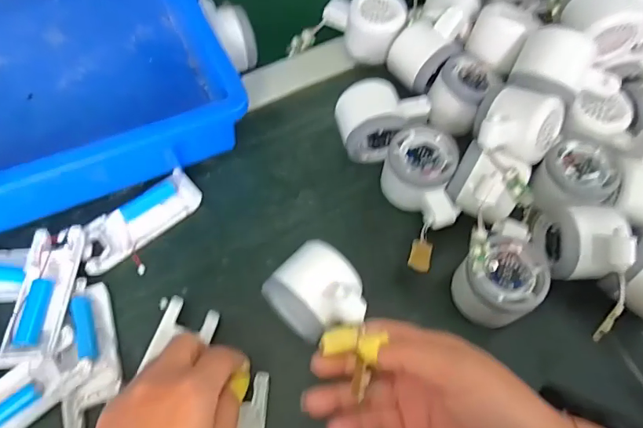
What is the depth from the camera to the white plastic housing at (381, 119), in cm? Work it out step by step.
Edges: (334, 116), (428, 116)
Real span across the view ≈ 8.8 cm
Span in pixels = 428 - 334 = 94 px
Focal length ≈ 440 px
Distance from the camera = focal length * real span / span in pixels = 440 * 8.8 / 94 = 41.2 cm
